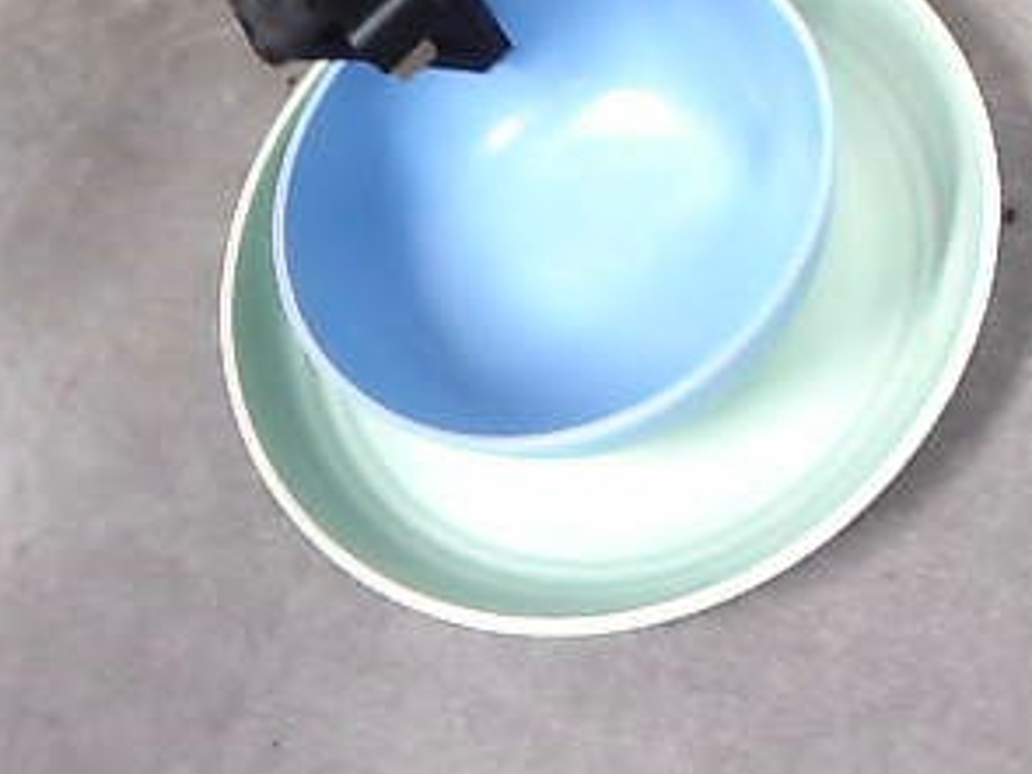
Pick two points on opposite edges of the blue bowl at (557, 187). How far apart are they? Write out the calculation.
Actual size ≈ 13.4 cm
Edge pixels: (331, 374), (793, 10)
Size in the image = √((793 - 331)² + (374 - 10)²) = 588 px
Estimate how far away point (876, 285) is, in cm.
37.7
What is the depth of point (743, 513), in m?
0.362
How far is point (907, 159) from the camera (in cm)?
38.7
